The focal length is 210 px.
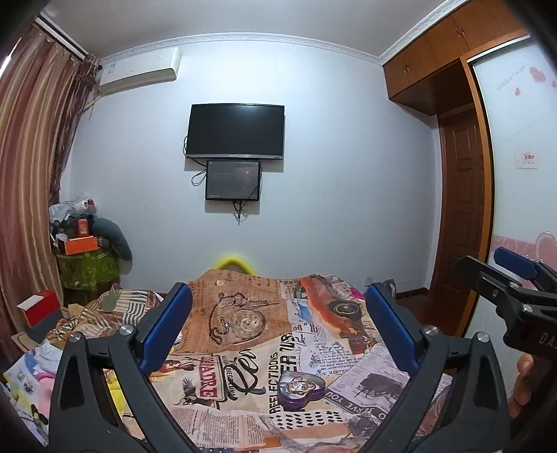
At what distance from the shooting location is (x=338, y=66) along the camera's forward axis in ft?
5.098

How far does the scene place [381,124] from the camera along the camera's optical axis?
5.512ft

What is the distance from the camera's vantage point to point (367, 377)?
14.72 inches

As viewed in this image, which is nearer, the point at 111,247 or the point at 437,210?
the point at 111,247

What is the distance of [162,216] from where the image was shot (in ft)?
4.903

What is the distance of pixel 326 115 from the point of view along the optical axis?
1599 mm

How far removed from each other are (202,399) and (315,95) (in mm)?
1975

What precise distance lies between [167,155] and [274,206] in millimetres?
940

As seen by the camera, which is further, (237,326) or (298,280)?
(298,280)

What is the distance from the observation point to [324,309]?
2.801ft

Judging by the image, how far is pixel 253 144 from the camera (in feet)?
4.842

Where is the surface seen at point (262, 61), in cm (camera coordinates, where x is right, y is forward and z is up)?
(-14.7, 145.9, 140.7)

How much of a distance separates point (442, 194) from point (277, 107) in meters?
1.842

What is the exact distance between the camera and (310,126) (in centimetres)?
159.3

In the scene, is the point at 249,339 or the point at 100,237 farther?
the point at 100,237

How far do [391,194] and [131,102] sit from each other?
8.252 ft

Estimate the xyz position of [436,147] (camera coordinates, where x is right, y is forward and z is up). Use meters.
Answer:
(1.721, 1.778, 0.842)

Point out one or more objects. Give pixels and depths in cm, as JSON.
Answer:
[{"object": "dark television", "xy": [236, 131], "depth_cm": 144.3}, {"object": "wooden door", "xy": [463, 209], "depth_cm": 147.1}, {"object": "bed", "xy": [251, 342], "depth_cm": 63.3}, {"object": "smaller screen", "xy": [232, 180], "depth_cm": 148.2}, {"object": "pale wall", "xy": [348, 174], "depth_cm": 168.5}, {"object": "air conditioner", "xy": [139, 71], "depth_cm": 117.2}]
